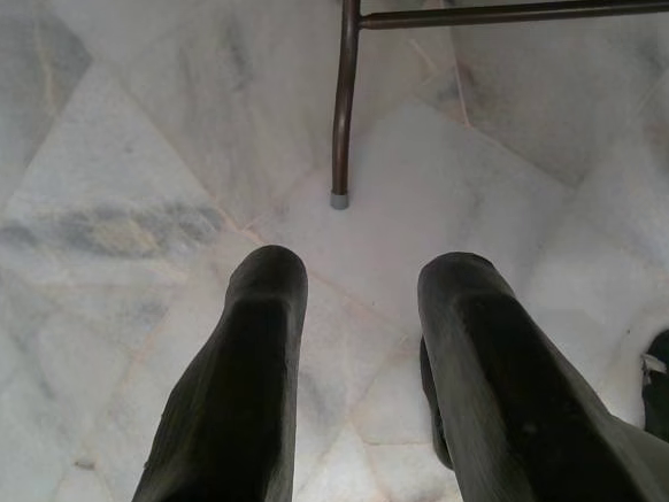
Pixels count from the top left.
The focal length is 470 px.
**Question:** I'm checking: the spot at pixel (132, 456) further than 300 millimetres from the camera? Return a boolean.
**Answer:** True

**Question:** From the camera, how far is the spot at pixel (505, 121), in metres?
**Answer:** About 0.627 metres.

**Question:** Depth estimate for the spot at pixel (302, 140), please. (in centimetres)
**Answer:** About 65.4 centimetres.

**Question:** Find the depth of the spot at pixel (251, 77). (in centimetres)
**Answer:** About 66.9 centimetres.

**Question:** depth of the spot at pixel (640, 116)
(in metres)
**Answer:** About 0.610 metres.

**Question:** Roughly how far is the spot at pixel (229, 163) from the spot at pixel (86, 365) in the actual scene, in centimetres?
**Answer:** About 36.3 centimetres.

